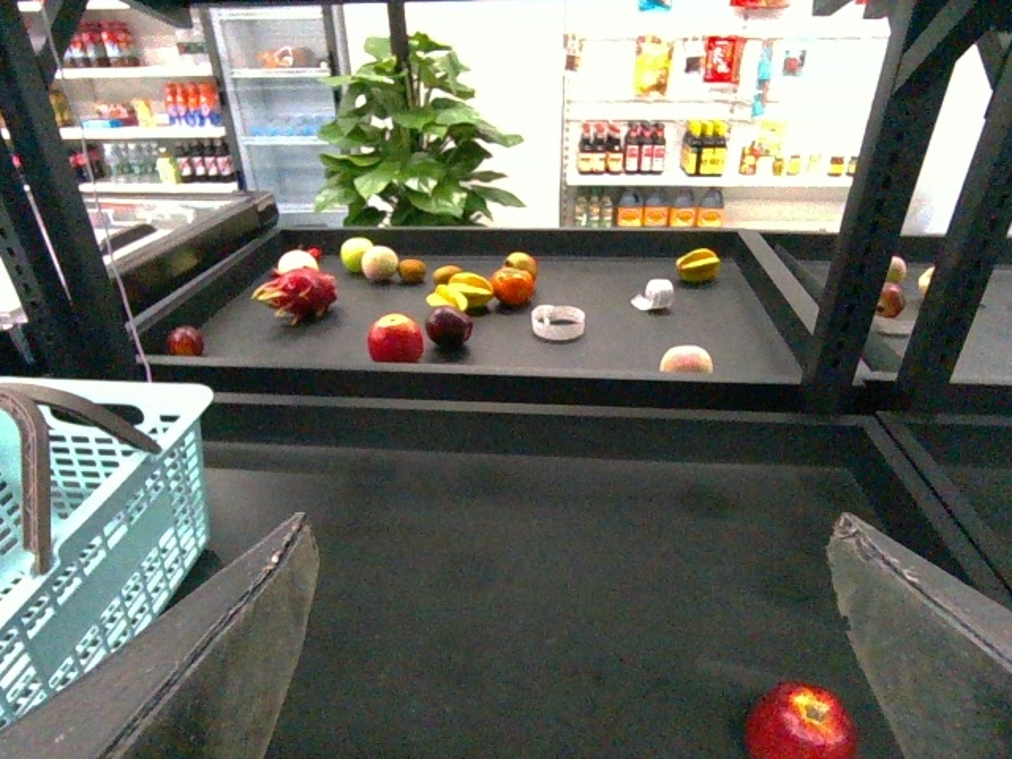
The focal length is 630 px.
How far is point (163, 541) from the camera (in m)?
0.593
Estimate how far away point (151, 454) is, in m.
0.535
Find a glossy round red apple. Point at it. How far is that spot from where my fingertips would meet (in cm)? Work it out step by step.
Where the fingertips would meet: pixel (556, 528), depth ≈ 10.0 cm
Glossy round red apple: pixel (799, 725), depth ≈ 44.9 cm
Forward = object depth - fingertip depth = 44.9 - 10.0 = 34.9 cm
Right of the fingertips ≈ 20.3 cm
Down from the fingertips ≈ 22.1 cm
Straight-line distance = √(forward² + right² + down²) = √(34.9² + 20.3² + 22.1²) = 46.0 cm
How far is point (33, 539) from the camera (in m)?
0.402
